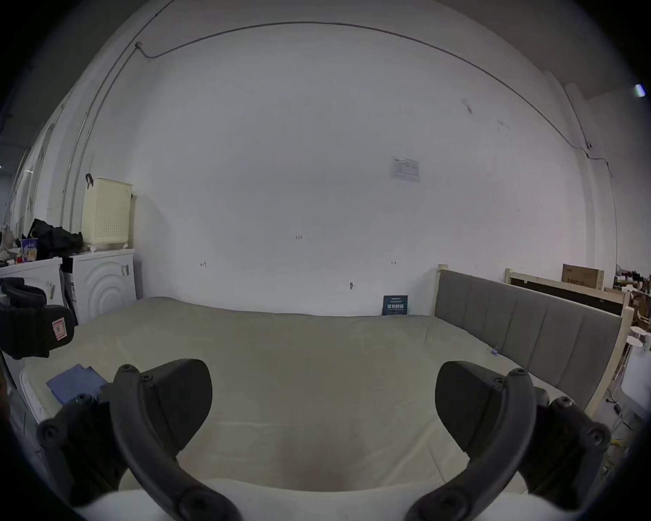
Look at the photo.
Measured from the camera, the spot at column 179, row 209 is 114 centimetres away.
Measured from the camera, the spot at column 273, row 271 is 121 centimetres away.
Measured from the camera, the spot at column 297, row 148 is 116 centimetres away.
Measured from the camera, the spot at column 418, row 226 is 123 centimetres away.
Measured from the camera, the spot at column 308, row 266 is 122 centimetres away.
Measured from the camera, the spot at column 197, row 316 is 94 centimetres away.
